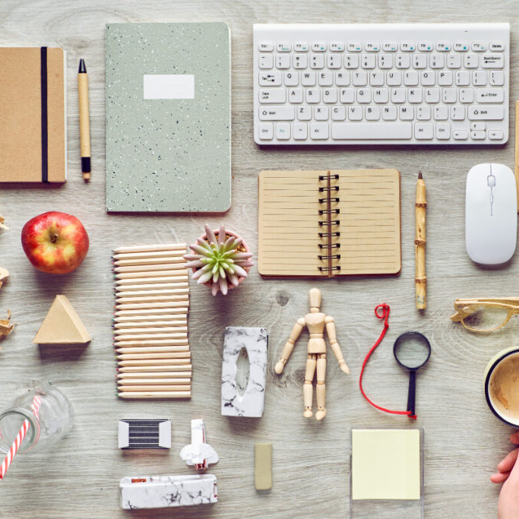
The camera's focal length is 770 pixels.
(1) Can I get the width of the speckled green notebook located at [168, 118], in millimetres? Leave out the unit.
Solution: 136
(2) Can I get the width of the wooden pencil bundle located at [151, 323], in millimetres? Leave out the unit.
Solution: 81
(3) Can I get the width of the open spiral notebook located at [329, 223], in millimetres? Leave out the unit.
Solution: 158
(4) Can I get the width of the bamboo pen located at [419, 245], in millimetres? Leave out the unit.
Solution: 14
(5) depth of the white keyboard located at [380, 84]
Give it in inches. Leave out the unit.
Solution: 34.1
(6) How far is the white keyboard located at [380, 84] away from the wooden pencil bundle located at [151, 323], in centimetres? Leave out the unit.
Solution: 37.2
